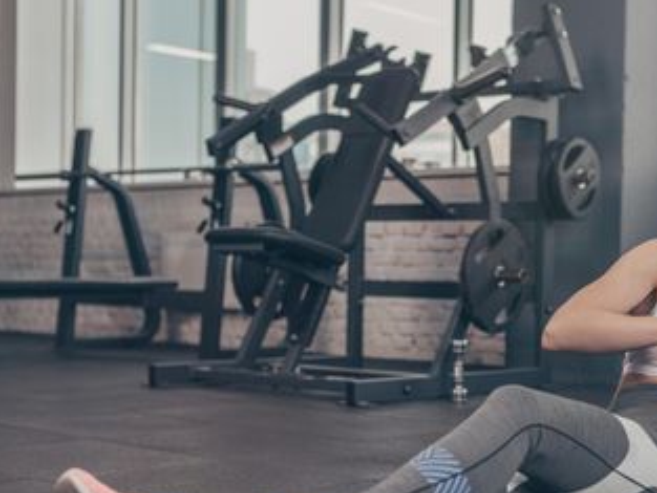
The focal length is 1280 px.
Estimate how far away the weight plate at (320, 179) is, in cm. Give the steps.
Edge pixels: (331, 152), (310, 201)
True size ~ 21.2 cm
Size in pixels = sqrt((331 - 310)**2 + (201 - 152)**2) = 53 px
Distance = focal length * true size / size in pixels = 1280 * 21.2 / 53 = 512.0 cm
